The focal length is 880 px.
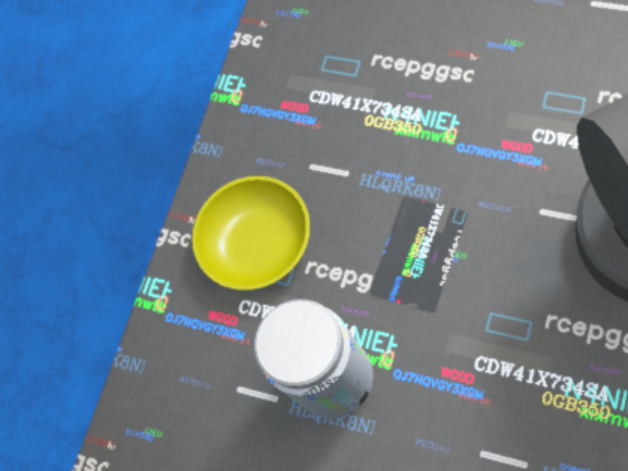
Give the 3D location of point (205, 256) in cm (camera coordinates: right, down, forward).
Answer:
(-8.5, 1.7, 70.8)

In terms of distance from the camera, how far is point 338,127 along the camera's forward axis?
743 millimetres

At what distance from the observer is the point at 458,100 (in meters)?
0.73

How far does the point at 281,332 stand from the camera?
1.856 feet

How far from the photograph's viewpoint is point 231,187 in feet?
2.36

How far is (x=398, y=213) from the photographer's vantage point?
2.302ft

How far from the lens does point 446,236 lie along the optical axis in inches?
26.97

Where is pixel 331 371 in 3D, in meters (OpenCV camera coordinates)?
(0.011, 0.086, 0.557)

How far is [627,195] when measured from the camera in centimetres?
50.6

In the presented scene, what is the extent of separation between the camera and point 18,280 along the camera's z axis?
57.78 inches

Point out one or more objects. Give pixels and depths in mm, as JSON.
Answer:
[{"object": "jar", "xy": [313, 358], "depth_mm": 555}, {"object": "bowl", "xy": [251, 232], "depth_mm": 722}, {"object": "card", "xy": [419, 253], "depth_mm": 685}]
